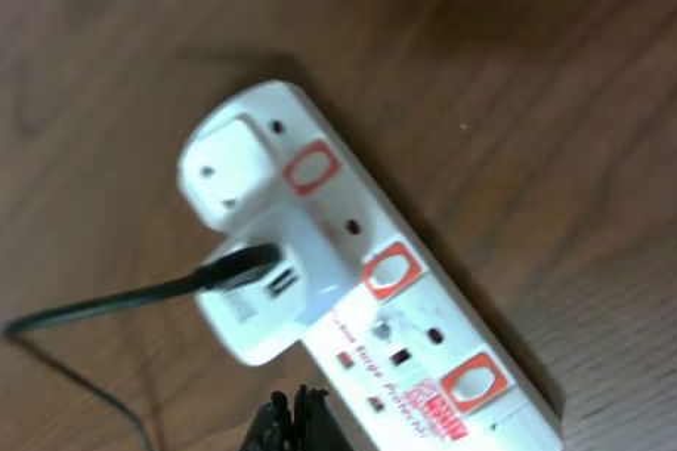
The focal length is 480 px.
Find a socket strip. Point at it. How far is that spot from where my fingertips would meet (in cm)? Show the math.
Where the fingertips would meet: pixel (276, 440), depth ~ 9.5 cm
Socket strip: pixel (457, 420), depth ~ 19.1 cm
Ahead = object depth - fingertip depth = 19.1 - 9.5 = 9.6 cm
Right of the fingertips ~ 7.2 cm
Down from the fingertips ~ 2.8 cm
Total distance = sqrt(ahead**2 + right**2 + down**2) = sqrt(9.6**2 + 7.2**2 + 2.8**2) = 12.3 cm
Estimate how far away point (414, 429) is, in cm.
20.1
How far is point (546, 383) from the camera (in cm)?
19.7
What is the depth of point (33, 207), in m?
0.34
